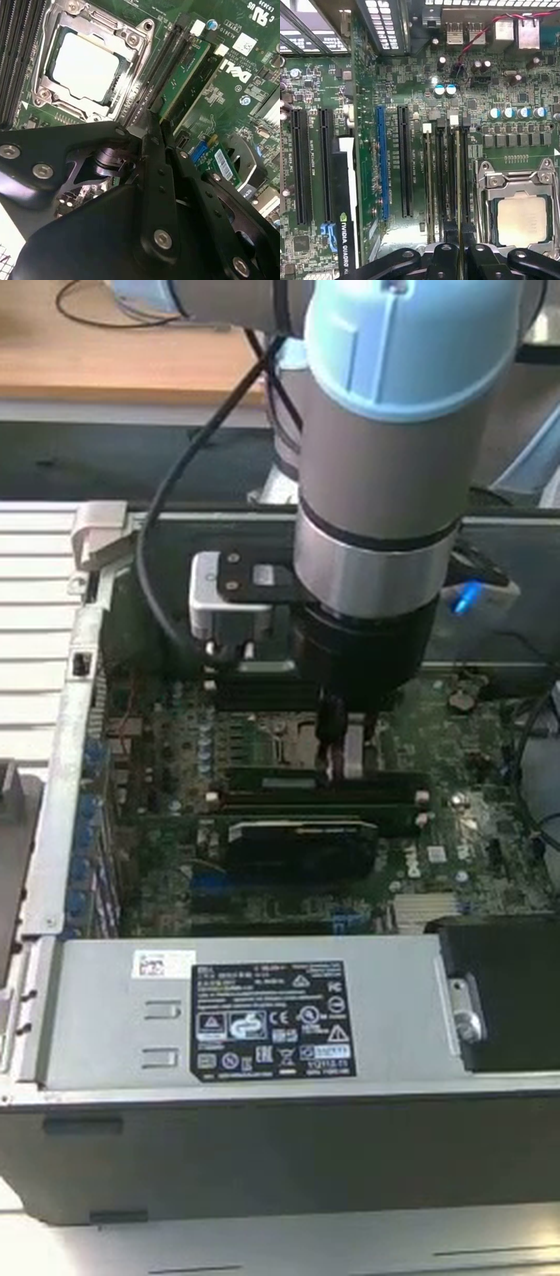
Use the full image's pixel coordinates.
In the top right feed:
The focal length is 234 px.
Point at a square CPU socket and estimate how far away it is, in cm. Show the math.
Pixel: (522, 219)
Edges: (497, 220), (546, 220)
Span in pixels = 546 - 497 = 49 px
Real span ≈ 4.4 cm
Depth = focal length × real span / span in pixels = 234 × 4.4 / 49 = 21.0 cm
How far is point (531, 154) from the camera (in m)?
0.204
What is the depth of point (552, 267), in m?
0.096
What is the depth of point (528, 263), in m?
0.100
